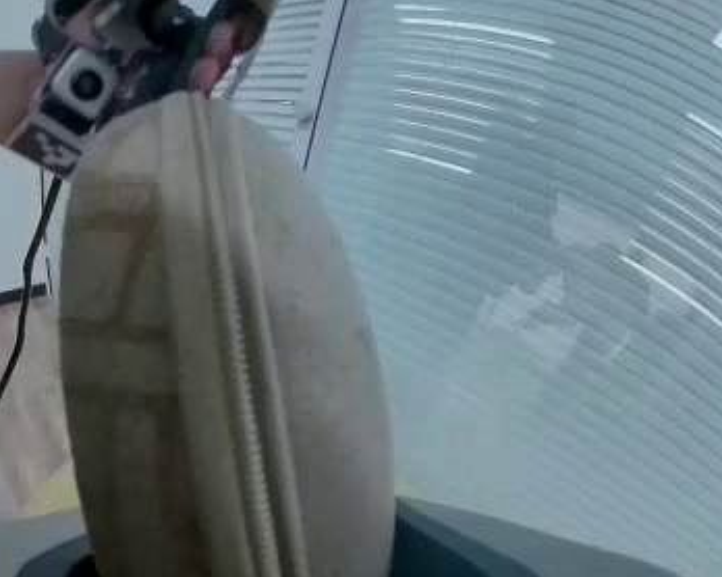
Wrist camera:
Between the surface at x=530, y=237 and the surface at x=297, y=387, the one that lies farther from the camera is the surface at x=530, y=237.
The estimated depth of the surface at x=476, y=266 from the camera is 16.4in.
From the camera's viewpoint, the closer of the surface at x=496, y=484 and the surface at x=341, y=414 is the surface at x=341, y=414.
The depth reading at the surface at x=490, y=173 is 15.5in.
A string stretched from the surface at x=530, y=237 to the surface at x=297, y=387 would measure 15.6in.
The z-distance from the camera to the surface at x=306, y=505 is 2.2in.
